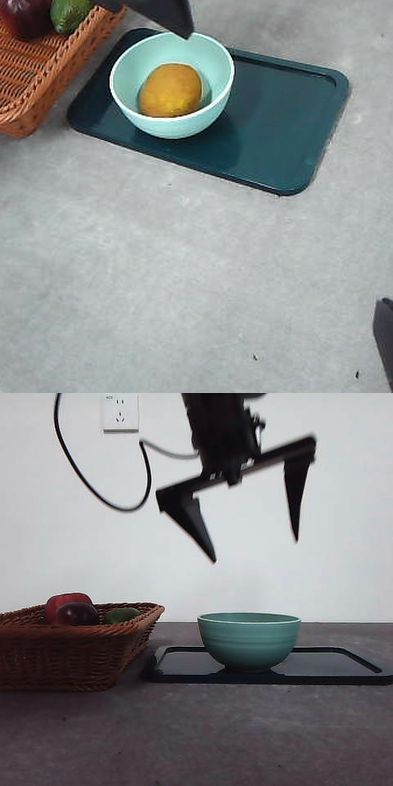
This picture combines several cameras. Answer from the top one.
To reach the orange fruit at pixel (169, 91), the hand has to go left.
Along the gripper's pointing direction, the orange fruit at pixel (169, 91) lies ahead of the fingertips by 398 mm.
